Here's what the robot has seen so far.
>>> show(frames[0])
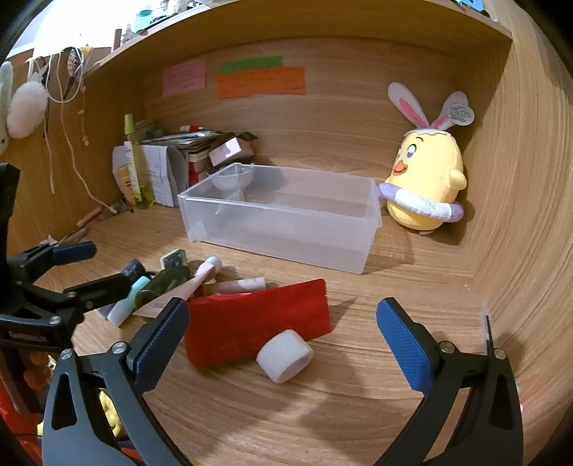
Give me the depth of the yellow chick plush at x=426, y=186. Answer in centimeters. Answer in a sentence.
The photo places the yellow chick plush at x=426, y=186 at a depth of 26.6 cm.

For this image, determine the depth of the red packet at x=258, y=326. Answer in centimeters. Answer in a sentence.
The distance between the lens and the red packet at x=258, y=326 is 16.9 cm.

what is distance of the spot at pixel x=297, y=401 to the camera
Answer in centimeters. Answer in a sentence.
In camera coordinates, the spot at pixel x=297, y=401 has a depth of 13.8 cm.

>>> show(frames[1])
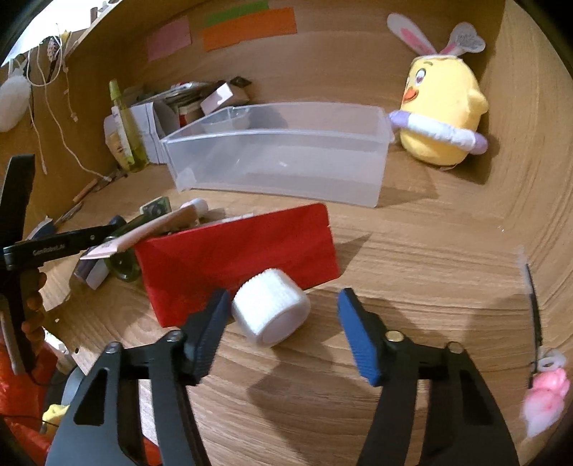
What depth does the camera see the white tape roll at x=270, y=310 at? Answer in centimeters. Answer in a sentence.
By my estimate, the white tape roll at x=270, y=310 is 9.8 cm from the camera.

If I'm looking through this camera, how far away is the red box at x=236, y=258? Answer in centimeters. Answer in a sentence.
In this image, the depth of the red box at x=236, y=258 is roughly 13.1 cm.

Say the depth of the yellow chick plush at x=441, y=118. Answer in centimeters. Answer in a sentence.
The distance between the lens and the yellow chick plush at x=441, y=118 is 18.7 cm.

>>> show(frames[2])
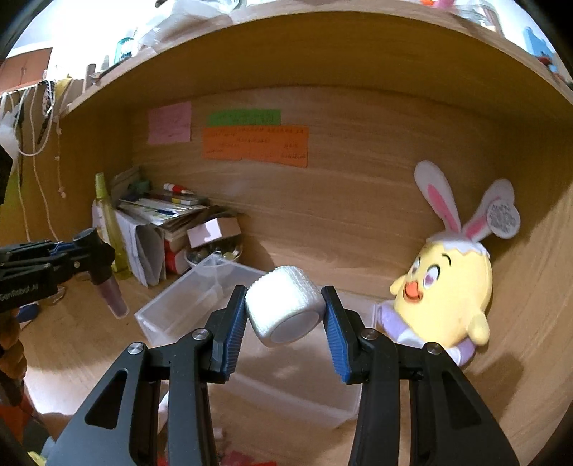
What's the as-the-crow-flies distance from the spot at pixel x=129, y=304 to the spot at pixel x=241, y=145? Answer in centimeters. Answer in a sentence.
Going straight from the spot at pixel x=129, y=304 to the spot at pixel x=241, y=145 covers 34.9 cm.

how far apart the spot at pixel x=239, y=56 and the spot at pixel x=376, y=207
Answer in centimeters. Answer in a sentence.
Measured in 3D, the distance from the spot at pixel x=239, y=56 to the spot at pixel x=376, y=207 is 28.0 cm.

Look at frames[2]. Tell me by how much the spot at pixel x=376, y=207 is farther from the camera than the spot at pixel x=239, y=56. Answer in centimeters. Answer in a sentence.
The depth of the spot at pixel x=376, y=207 minus the depth of the spot at pixel x=239, y=56 comes out to 15.9 cm.

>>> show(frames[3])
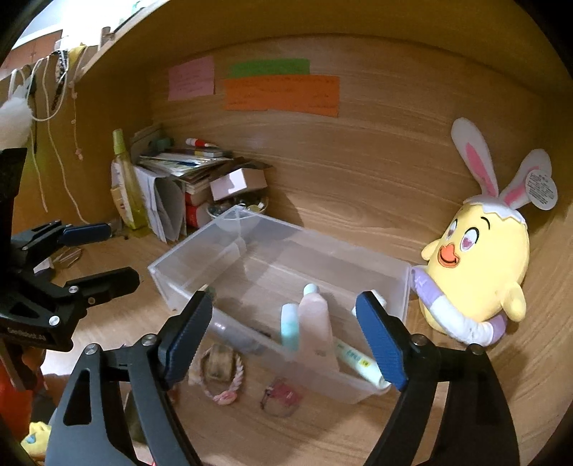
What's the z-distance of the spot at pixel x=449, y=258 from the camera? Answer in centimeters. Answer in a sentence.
The spot at pixel x=449, y=258 appears at a camera distance of 20.0 cm.

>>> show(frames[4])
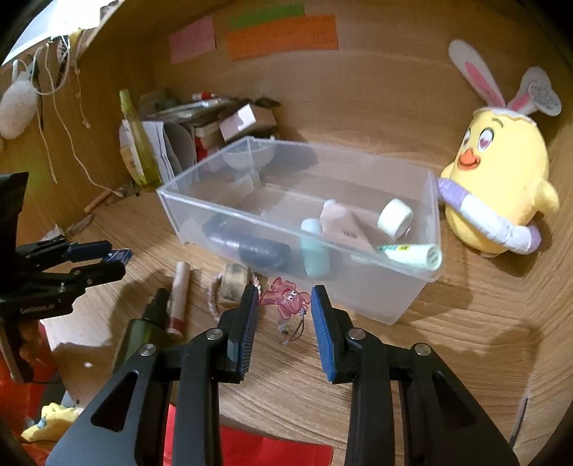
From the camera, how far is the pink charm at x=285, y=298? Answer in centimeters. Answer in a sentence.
The pink charm at x=285, y=298 sits 13.0 cm from the camera.

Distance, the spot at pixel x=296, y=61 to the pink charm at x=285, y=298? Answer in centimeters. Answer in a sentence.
The straight-line distance between the spot at pixel x=296, y=61 and the pink charm at x=285, y=298 is 35.5 cm.

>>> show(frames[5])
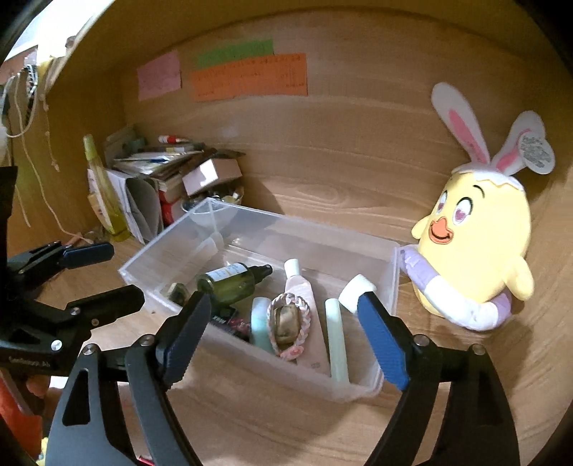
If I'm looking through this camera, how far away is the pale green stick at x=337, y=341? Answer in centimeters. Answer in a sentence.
The camera's distance to the pale green stick at x=337, y=341 comes out to 19.5 cm.

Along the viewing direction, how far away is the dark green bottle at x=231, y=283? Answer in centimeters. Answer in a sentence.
The dark green bottle at x=231, y=283 lies at roughly 22.2 cm from the camera.

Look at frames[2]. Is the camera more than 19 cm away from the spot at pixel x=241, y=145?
yes

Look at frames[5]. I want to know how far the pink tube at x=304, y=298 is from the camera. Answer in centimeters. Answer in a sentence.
Seen from the camera, the pink tube at x=304, y=298 lies at a depth of 23.7 cm.

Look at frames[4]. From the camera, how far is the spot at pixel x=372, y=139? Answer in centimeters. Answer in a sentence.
The camera depth at the spot at pixel x=372, y=139 is 31.1 cm.

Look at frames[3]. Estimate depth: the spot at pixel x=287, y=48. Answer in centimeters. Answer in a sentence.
The spot at pixel x=287, y=48 has a depth from the camera of 25.0 cm.

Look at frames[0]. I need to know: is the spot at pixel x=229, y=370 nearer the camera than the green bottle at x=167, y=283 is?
yes

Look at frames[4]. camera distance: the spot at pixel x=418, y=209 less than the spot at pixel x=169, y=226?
yes

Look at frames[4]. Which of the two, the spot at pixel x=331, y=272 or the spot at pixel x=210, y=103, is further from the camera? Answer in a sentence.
Comparing the spot at pixel x=210, y=103 and the spot at pixel x=331, y=272, the more distant object is the spot at pixel x=210, y=103.

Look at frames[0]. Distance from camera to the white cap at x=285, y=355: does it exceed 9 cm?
yes

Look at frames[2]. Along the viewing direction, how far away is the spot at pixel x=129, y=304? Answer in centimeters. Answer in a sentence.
Relative to the camera, the spot at pixel x=129, y=304 sits at a depth of 31.5 cm.

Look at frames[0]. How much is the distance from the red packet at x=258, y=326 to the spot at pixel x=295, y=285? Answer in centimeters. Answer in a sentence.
The segment joining the red packet at x=258, y=326 and the spot at pixel x=295, y=285 has a length of 4.8 cm.

